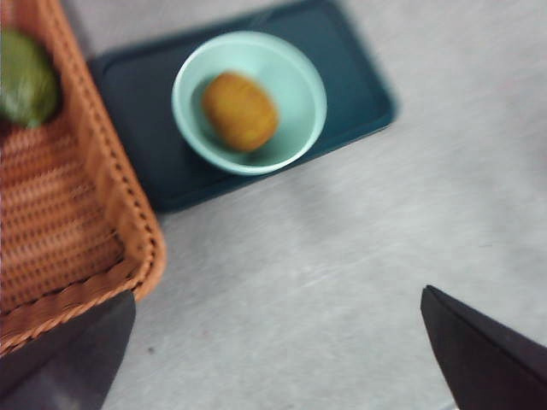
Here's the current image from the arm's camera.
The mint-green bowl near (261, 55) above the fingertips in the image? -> Yes.
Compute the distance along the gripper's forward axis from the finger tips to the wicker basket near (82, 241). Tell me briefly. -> 178 mm forward.
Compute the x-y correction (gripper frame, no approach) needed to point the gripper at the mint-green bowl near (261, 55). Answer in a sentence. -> The sideways and vertical offset from the gripper's axis to the mint-green bowl near (261, 55) is 18 mm to the left and 75 mm up.
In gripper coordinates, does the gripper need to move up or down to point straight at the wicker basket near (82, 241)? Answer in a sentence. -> For pointing at the wicker basket near (82, 241), the required vertical shift in the gripper's frame is down.
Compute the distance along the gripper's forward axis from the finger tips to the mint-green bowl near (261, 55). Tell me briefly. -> 265 mm forward.
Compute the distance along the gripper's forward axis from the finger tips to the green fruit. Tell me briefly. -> 195 mm forward.
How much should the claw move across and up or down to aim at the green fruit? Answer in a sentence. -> Move the gripper 186 mm to the left and 54 mm up.
